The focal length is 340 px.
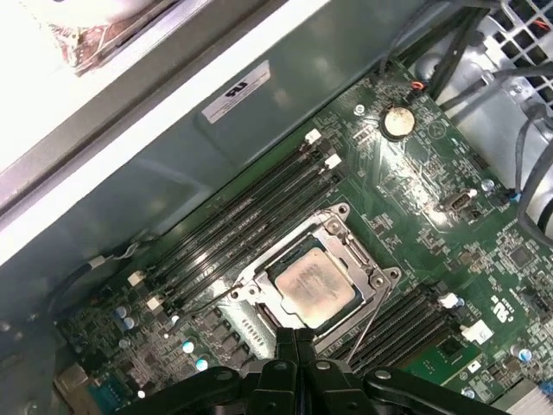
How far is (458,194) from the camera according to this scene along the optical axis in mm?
222

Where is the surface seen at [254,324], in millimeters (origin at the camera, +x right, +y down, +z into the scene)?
(-14, 77, 234)

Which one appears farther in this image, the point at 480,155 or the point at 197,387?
the point at 480,155

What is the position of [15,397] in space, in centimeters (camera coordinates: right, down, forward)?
(-12.5, 9.0, 16.4)

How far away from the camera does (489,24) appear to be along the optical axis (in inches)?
9.19

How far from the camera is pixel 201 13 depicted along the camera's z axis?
8.7 cm

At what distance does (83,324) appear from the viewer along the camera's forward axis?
9.41 inches

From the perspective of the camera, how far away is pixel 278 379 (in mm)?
99

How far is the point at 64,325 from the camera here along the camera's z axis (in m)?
0.239

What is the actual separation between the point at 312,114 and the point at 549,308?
0.204m

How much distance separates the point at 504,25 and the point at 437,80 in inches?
1.97

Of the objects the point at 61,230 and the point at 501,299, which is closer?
the point at 61,230

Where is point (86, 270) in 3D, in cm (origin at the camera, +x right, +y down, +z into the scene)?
(-10.4, 3.3, 18.9)

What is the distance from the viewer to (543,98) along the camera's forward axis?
0.237 m

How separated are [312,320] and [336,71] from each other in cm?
15.4

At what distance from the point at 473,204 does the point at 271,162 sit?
140 millimetres

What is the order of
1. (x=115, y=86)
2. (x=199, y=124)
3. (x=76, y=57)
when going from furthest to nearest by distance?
1. (x=76, y=57)
2. (x=199, y=124)
3. (x=115, y=86)

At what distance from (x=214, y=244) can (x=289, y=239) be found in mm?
52

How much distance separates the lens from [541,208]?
0.240 meters

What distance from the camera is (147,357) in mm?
236

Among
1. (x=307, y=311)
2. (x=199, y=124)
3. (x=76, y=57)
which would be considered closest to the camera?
(x=199, y=124)

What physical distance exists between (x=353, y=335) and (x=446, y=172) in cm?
12.7

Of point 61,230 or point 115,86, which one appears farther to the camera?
point 61,230
